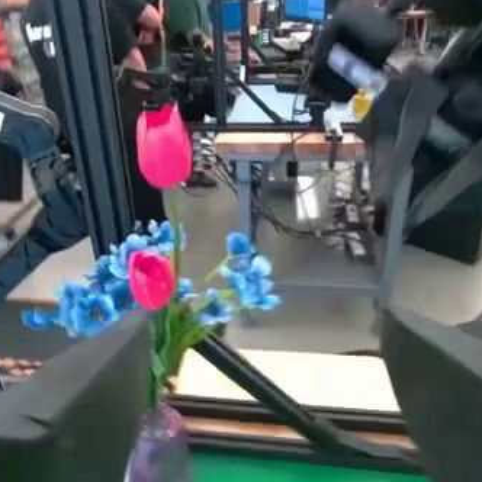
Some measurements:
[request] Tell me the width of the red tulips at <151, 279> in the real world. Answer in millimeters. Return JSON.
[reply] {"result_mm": 32}
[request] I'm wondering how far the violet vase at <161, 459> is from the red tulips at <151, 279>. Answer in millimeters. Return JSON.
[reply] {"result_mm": 246}
